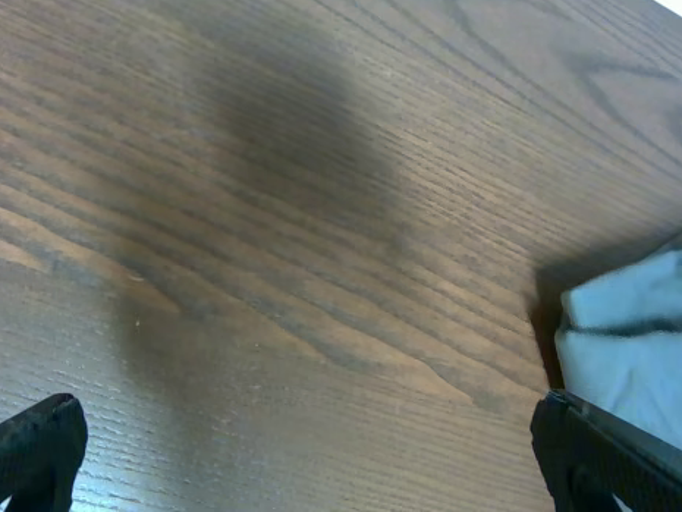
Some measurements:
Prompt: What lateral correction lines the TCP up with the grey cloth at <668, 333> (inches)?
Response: 8.4 to the right

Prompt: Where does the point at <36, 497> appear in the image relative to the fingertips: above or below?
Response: below

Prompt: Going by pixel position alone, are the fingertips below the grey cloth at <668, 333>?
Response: yes

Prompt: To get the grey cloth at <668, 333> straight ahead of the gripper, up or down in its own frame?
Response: down

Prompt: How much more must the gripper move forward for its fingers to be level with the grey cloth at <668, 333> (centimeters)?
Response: 16.2

